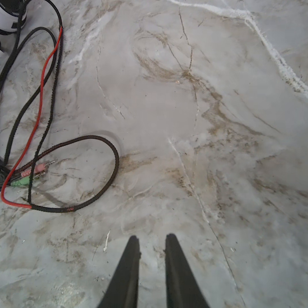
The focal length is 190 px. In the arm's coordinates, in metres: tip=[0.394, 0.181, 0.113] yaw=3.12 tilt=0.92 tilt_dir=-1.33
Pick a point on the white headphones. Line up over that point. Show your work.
White headphones: at (1, 1)
Spot straight below the gripper: (183, 235)
Error right in the picture: about -0.274 m
Error up in the picture: about 0.333 m
Picture right, in the arm's axes = (cos(yaw), sin(yaw)) = (cos(3.12), sin(3.12)) = (-1.000, 0.022)
Picture up, in the arm's axes = (-sin(yaw), cos(yaw)) = (-0.022, -1.000)
Move = error right * picture right + error up * picture up = -0.274 * (-1.000, 0.022) + 0.333 * (-0.022, -1.000) = (0.267, -0.339) m
Goal = tip + move = (0.394, 0.181) + (0.267, -0.339) = (0.661, -0.158) m
Distance to move = sqrt(0.267^2 + (-0.339)^2) = 0.432 m
Lined up to begin with (within 0.02 m)? 0.432 >= 0.02, so no
